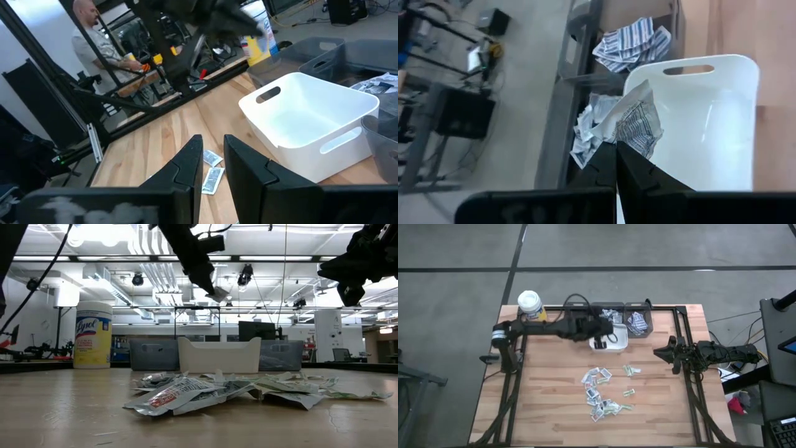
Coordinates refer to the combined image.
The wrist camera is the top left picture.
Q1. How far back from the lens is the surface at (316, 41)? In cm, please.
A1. The depth is 51.9 centimeters.

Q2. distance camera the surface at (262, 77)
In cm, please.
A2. Maybe 55.3 centimeters.

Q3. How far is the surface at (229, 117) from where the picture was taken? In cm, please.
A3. Its depth is about 54.2 centimeters.

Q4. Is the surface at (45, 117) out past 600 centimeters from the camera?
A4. no

